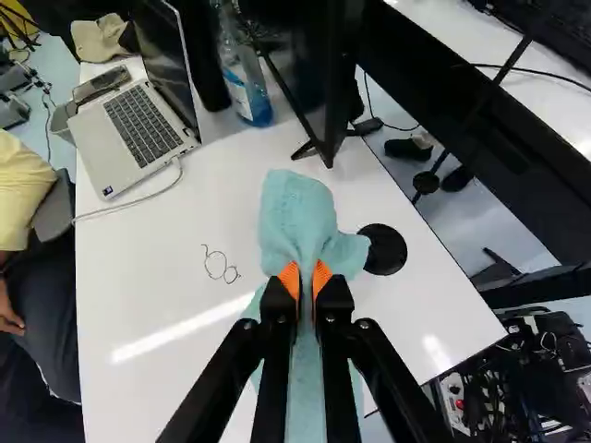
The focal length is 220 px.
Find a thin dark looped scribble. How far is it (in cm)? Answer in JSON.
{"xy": [223, 267], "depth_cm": 36.9}
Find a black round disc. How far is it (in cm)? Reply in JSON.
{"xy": [382, 249], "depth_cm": 36.5}
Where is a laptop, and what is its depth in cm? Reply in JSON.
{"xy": [138, 130], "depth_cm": 49.5}
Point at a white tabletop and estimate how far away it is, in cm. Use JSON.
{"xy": [138, 295], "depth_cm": 35.6}
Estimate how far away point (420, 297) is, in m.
0.333
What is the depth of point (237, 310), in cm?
34.0
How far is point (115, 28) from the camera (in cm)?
67.6
